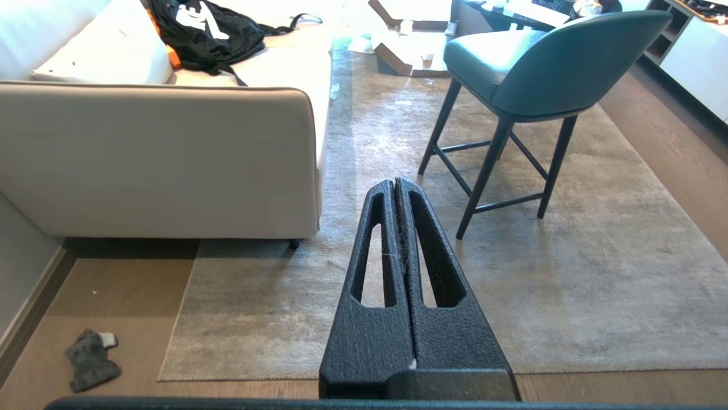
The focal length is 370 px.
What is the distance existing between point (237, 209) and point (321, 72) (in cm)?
61.0

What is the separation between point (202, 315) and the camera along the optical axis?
1.15 meters

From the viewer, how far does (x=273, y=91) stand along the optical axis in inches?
31.62

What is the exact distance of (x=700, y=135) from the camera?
1950 mm

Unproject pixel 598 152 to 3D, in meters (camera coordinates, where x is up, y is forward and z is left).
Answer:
(0.274, 1.782, -1.142)

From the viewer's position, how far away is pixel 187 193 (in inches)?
39.75

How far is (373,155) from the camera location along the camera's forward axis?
5.465 ft

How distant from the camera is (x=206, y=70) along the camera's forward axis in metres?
1.30

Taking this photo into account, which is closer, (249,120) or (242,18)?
(249,120)

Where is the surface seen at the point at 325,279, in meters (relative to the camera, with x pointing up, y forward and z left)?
(-0.241, 1.249, 0.136)

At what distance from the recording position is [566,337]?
117.1 centimetres

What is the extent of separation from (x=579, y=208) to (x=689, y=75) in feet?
4.10

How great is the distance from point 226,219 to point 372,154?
78.0 cm

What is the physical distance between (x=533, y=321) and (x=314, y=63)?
1.19 meters

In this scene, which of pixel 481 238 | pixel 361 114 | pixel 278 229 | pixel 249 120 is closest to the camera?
pixel 249 120

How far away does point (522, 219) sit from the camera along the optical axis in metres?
1.47

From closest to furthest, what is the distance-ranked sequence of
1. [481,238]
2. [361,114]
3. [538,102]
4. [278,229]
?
[538,102] < [278,229] < [481,238] < [361,114]

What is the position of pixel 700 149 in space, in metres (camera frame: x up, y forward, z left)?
(0.303, 1.869, -1.722)

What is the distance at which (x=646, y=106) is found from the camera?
6.858 feet

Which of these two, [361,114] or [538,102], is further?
[361,114]

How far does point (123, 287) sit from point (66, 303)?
0.16m

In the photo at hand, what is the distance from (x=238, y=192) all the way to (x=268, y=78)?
0.49m

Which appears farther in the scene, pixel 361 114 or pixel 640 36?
pixel 361 114
